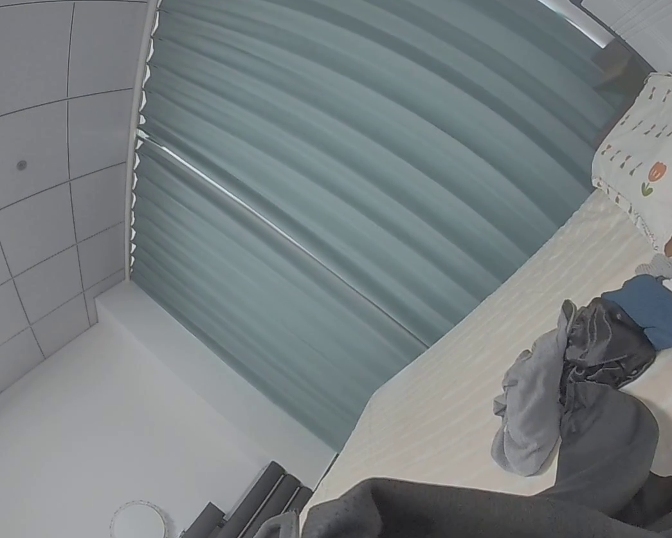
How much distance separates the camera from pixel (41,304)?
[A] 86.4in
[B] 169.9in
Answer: A
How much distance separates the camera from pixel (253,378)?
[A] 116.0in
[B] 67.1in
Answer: A
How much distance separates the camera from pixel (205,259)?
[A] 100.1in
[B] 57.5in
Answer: A
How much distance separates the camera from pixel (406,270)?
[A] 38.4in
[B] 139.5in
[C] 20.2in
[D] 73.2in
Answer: D
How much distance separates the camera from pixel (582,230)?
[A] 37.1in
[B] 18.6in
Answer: A
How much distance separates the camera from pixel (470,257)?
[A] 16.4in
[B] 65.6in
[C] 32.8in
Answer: B
